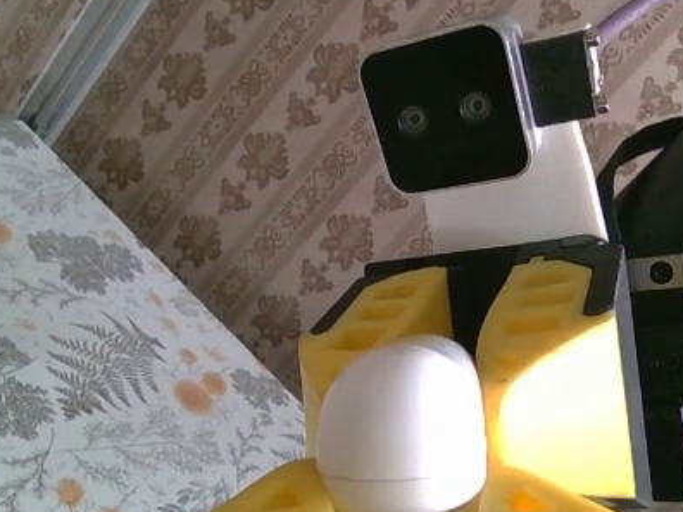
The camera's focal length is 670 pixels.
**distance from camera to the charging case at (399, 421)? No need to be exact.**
Maybe 8 centimeters.

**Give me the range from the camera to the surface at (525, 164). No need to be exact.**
The camera is 18 centimeters from the surface at (525, 164).

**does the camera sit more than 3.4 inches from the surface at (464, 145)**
Yes.

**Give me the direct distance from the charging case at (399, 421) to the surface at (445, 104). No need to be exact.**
Roughly 12 centimeters in a straight line.

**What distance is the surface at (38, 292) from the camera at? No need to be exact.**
Somewhere near 62 centimeters.

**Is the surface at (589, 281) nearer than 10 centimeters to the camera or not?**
No.

